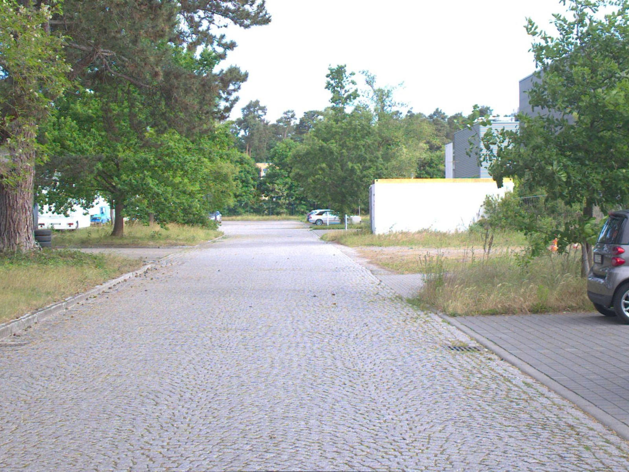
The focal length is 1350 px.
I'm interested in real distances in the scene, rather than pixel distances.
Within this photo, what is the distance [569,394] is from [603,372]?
64.0 inches

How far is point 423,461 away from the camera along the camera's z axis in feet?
27.5

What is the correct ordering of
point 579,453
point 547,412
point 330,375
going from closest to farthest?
1. point 579,453
2. point 547,412
3. point 330,375

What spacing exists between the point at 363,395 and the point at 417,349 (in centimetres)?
401

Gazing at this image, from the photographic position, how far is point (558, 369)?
13.9m

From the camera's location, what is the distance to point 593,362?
14.4 m

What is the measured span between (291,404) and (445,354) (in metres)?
4.52

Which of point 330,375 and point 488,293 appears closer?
point 330,375

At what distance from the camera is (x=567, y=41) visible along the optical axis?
22965mm

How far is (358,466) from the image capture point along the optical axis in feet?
26.7

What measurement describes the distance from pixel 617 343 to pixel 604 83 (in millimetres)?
6408

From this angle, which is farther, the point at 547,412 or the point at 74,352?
the point at 74,352

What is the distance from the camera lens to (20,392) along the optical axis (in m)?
11.8

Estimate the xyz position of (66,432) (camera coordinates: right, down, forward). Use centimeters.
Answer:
(-175, 137, 947)

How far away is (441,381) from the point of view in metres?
12.6

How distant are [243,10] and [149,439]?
2827cm

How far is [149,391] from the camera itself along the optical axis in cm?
1156

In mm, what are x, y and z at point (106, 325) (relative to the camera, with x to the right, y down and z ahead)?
(-2918, 1248, 18886)

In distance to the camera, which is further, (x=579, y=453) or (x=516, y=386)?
(x=516, y=386)

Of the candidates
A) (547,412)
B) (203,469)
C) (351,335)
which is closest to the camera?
(203,469)

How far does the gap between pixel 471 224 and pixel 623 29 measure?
37.6 meters

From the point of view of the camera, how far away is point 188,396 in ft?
36.9

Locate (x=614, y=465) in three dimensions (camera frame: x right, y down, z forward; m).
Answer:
(1.92, 1.46, 8.65)
